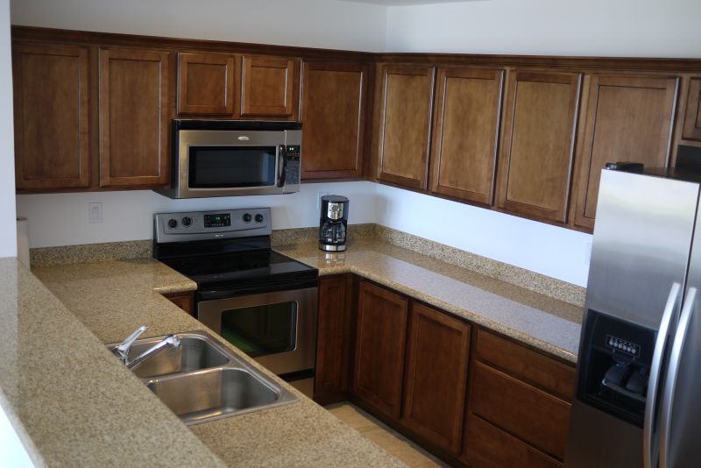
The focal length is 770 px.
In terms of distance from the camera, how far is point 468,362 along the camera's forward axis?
146 inches

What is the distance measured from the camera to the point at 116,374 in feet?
6.18

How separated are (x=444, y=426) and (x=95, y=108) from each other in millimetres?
2322

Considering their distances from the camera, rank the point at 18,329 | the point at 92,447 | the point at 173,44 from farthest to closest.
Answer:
the point at 173,44 → the point at 18,329 → the point at 92,447

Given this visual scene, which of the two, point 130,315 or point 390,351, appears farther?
point 390,351

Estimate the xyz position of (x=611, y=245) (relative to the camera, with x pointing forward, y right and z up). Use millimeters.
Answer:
(2771, 938, -43)

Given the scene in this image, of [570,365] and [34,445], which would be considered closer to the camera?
[34,445]

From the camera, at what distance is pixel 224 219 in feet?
14.6

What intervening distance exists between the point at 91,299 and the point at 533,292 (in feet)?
7.20

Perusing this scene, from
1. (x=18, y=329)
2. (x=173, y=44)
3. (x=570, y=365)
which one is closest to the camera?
(x=18, y=329)

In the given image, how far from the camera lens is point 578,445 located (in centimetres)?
302

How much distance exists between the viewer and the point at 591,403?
9.65 ft

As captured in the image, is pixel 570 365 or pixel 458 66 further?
pixel 458 66

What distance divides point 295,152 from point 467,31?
46.5 inches

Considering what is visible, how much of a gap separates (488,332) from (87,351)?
2.03 meters

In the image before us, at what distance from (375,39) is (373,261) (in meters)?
1.44

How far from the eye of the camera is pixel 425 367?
3992 mm

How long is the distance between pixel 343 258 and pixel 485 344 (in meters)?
1.21

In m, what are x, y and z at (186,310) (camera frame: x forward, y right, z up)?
(3.81, -0.81, -0.38)

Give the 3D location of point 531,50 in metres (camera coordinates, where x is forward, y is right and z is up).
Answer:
(3.98, 0.93, 0.95)

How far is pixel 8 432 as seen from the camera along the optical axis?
214cm

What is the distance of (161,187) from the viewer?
3.97 meters

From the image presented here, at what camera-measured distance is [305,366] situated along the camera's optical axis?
4.33m
